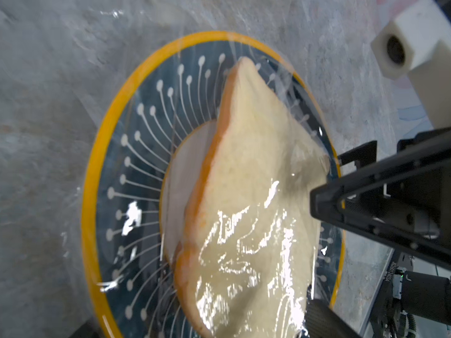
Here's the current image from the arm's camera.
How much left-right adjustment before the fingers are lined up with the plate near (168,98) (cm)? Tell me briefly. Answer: About 2.6 cm left.
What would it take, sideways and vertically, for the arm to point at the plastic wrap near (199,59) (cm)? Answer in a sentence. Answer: The offset is 1.0 cm left and 9.6 cm up.
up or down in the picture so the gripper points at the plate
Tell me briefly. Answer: Up, as the camera sees it.
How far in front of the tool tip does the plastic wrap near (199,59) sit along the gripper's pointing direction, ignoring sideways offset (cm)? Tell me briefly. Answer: About 7.7 cm.
